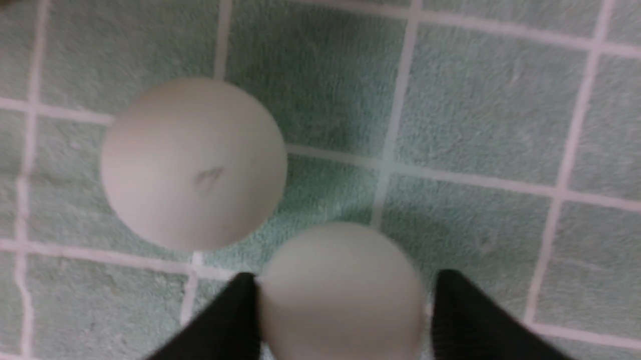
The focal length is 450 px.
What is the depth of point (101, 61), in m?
0.12
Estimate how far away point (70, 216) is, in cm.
13.0
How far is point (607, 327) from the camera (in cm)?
13.3
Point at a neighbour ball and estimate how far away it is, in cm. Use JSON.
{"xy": [193, 162], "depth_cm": 8.8}
